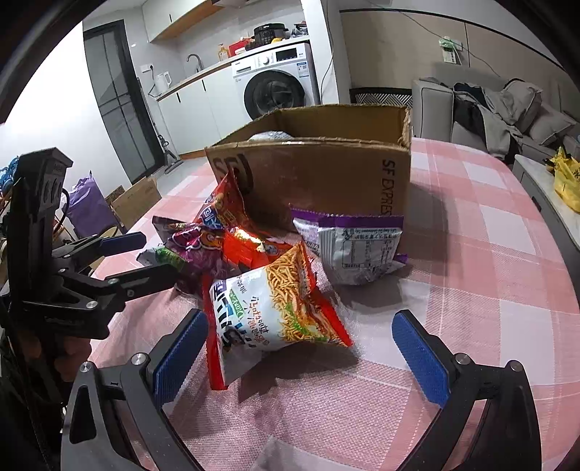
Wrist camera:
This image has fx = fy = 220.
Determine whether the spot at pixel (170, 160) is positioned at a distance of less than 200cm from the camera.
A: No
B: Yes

A: No

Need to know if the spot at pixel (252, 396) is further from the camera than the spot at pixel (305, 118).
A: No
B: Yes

A: No

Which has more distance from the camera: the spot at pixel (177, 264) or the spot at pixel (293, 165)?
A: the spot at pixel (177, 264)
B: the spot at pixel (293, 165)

B: the spot at pixel (293, 165)

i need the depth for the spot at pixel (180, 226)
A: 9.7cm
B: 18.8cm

B: 18.8cm

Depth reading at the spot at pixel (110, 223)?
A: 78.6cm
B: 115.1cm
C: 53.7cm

B: 115.1cm

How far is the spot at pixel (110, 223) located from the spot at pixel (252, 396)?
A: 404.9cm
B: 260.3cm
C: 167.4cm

C: 167.4cm

